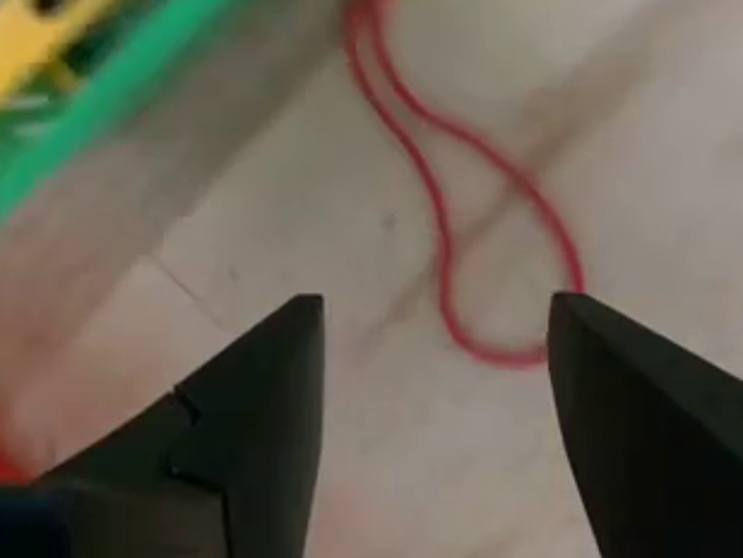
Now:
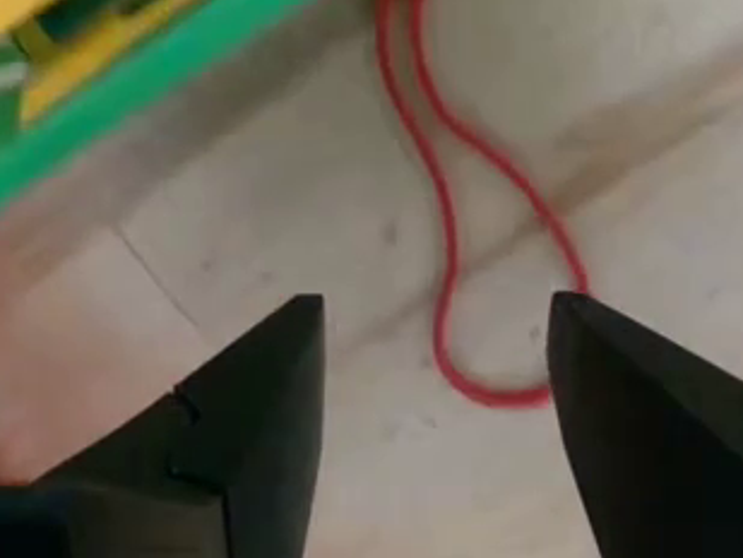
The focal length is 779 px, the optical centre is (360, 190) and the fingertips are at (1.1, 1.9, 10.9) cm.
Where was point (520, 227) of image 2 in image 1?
[500, 199]
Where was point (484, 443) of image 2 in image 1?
[506, 407]
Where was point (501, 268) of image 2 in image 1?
[491, 238]
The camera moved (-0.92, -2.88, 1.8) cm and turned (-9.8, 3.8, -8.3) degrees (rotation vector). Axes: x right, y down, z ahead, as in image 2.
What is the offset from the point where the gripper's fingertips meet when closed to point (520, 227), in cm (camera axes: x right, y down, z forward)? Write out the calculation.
In image 1: (500, 199)
Lens distortion: small
Without the rotation = (500, 199) rotated by (9.8, -3.8, 8.3) degrees = (455, 82)
Parallax in y = 82 - 227 = -145 px
Pixels from centre = 82 - 190 = -108 px
Depth = (focal length · move down - pixels from centre · move ahead) / parallax = (779 · (-2.88) - (-108) · 1.8) / (-145) = (-2243.52 - (-194.4)) / (-145) = -2049.12 / (-145) = 14.1 cm
Right of the camera = (x - centre x) · depth / focal length = (520 - 360) · 14.1 / 779 = 2.9 cm
Down from the camera = (y - centre y) · depth / focal length = (227 - 190) · 14.1 / 779 = 0.7 cm
Offset = (right, down, depth) - fingertips = (2.9, 0.7, 14.1) - (1.1, 1.9, 10.9) = (1.8, -1.2, 3.2) cm
Between the fingers? no
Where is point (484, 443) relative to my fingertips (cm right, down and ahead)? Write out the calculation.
In image 1: (506, 407)
Lens distortion: small
Without the rotation = (506, 407) rotated by (9.8, -3.8, 8.3) degrees = (427, 282)
Parallax in y = 282 - 443 = -161 px
Pixels from centre = 282 - 190 = 92 px
Depth = (focal length · move down - pixels from centre · move ahead) / parallax = (779 · (-2.88) - 92 · 1.8) / (-161) = (-2243.52 - 165.6) / (-161) = -2409.12 / (-161) = 15.0 cm
Right of the camera = (x - centre x) · depth / focal length = (484 - 360) · 15.0 / 779 = 2.4 cm
Down from the camera = (y - centre y) · depth / focal length = (443 - 190) · 15.0 / 779 = 4.9 cm
Offset = (right, down, depth) - fingertips = (2.4, 4.9, 15.0) - (1.1, 1.9, 10.9) = (1.3, 3.0, 4.1) cm
Between the fingers? no
